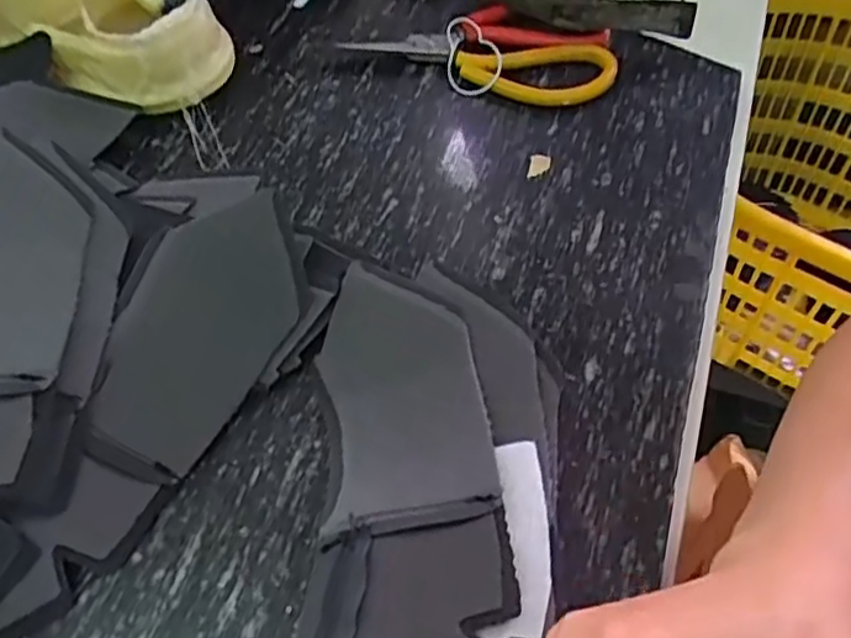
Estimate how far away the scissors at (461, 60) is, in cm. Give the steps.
Opposite edges: (336, 44), (613, 85)
Actual span across the line of sight ≈ 18.3 cm
Span in pixels = √((613 − 336)² + (85 − 44)²) = 280 px
Focal length ≈ 740 px
Depth = focal length × actual span ÷ span in pixels = 740 × 18.3 ÷ 280 = 48.4 cm
